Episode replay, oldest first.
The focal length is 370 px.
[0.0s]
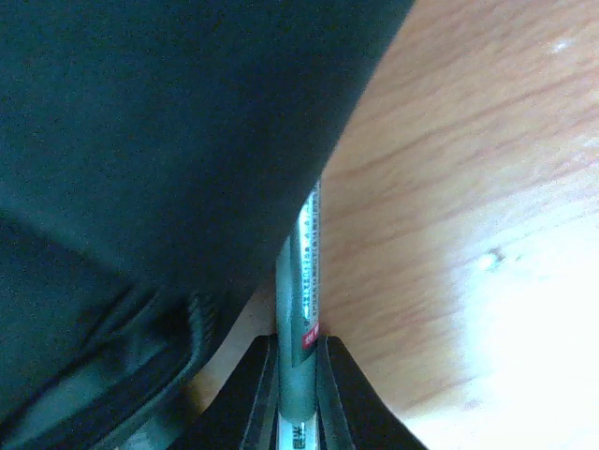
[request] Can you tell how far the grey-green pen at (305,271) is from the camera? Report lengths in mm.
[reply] about 81 millimeters
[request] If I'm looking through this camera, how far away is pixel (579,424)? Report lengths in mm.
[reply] about 88 millimeters
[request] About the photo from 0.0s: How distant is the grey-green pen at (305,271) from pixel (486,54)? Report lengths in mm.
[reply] about 61 millimeters
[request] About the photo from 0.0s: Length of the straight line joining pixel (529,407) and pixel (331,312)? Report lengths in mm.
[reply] about 54 millimeters
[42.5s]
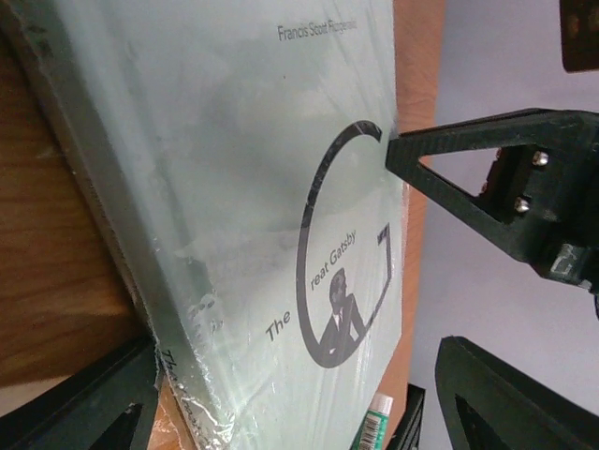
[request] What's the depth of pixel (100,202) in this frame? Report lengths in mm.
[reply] about 72 millimeters
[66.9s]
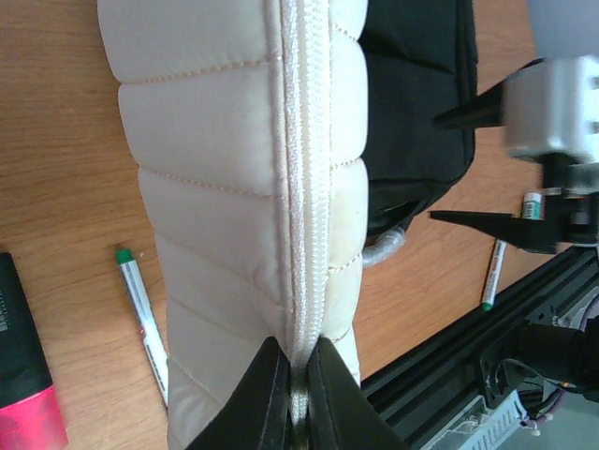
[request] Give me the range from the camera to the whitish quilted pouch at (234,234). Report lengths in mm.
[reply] about 82 millimeters
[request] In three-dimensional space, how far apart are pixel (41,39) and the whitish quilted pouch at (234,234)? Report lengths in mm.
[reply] about 213 millimeters
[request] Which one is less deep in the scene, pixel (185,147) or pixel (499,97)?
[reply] pixel (185,147)
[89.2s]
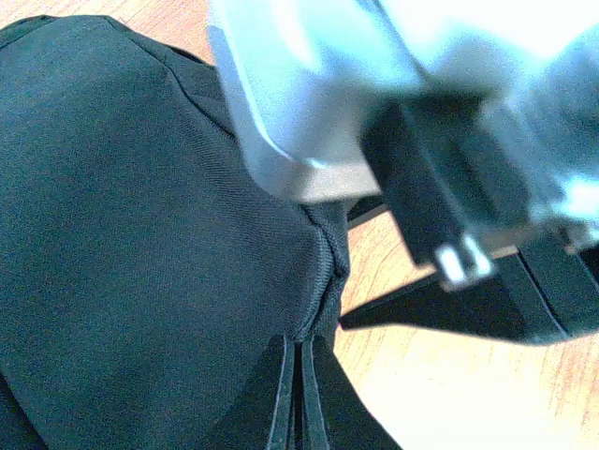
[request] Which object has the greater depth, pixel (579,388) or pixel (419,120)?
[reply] pixel (579,388)
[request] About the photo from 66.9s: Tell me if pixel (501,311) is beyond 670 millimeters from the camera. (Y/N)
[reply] N
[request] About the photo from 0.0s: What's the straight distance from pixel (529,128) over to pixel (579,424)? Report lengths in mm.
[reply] about 72 millimeters
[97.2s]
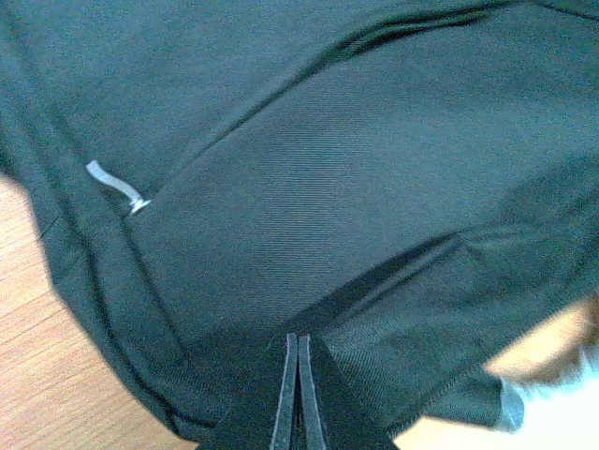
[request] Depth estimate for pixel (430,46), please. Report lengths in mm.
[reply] about 256 millimeters
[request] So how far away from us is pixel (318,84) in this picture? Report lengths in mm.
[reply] about 253 millimeters
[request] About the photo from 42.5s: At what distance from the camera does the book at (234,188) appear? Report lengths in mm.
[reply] about 91 millimeters
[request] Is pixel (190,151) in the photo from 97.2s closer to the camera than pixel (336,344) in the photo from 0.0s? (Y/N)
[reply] N
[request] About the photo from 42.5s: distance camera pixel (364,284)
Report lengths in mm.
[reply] about 177 millimeters
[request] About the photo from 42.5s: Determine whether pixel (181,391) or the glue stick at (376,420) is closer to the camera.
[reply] pixel (181,391)
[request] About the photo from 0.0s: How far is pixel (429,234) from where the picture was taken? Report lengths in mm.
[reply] about 86 millimeters
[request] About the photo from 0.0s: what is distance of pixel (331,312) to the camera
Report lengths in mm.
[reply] about 93 millimeters
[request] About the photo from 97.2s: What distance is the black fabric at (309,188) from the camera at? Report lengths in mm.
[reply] about 229 millimeters
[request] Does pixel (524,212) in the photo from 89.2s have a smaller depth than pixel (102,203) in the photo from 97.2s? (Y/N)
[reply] Y
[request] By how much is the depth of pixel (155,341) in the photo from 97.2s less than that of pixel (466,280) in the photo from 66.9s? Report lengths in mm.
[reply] 216 millimeters
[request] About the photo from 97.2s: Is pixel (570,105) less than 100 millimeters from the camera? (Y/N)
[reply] N
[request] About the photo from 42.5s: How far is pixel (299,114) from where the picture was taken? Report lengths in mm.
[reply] about 113 millimeters
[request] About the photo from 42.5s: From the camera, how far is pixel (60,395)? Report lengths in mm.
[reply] about 64 millimeters
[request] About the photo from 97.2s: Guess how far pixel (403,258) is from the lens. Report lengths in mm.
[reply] about 210 millimeters
